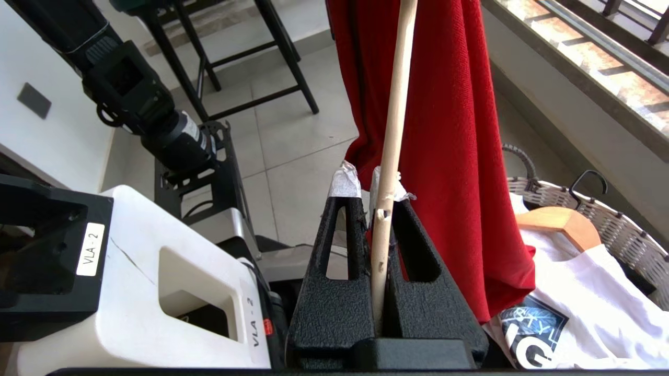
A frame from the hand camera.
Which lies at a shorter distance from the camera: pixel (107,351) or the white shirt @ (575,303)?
Pixel (107,351), I think.

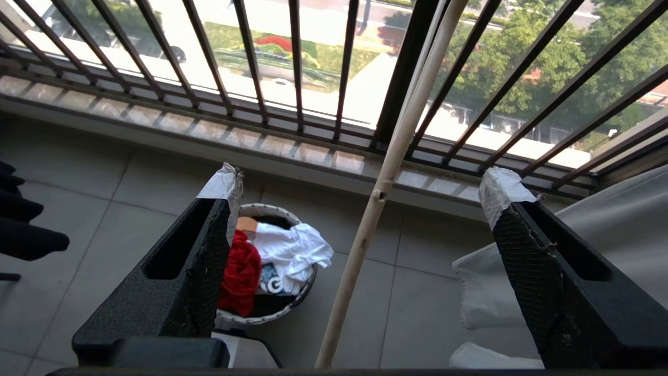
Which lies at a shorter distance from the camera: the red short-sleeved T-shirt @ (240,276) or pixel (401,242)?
The red short-sleeved T-shirt @ (240,276), I think.

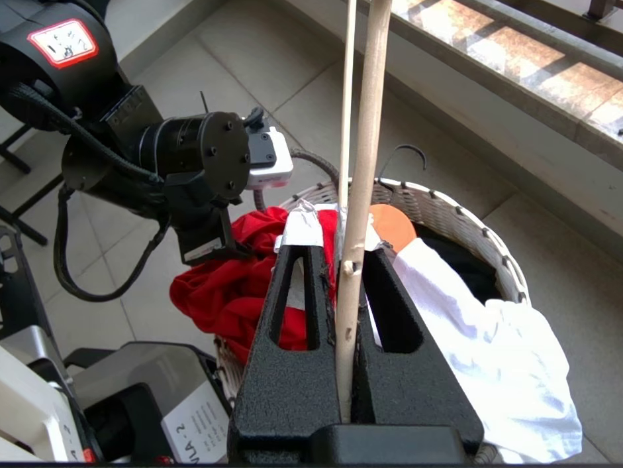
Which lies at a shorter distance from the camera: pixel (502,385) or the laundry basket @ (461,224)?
Pixel (502,385), I think.

